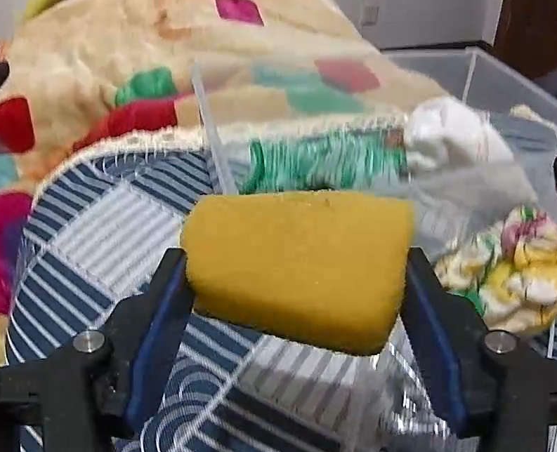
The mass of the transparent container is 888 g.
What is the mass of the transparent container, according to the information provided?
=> 888 g
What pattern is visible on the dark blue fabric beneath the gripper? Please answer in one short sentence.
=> The dark blue fabric bears white stripes.
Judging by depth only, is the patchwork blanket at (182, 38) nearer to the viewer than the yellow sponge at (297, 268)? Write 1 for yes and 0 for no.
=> 0
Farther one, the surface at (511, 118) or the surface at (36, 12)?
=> surface at (36, 12)
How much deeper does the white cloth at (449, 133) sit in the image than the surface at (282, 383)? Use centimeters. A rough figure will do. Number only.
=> 8
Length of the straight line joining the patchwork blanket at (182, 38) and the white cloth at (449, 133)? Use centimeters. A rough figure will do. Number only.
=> 52
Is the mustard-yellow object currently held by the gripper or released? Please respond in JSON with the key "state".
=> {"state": "held"}
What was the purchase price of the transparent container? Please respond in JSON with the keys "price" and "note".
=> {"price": null, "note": "The price cannot be determined from the photo."}
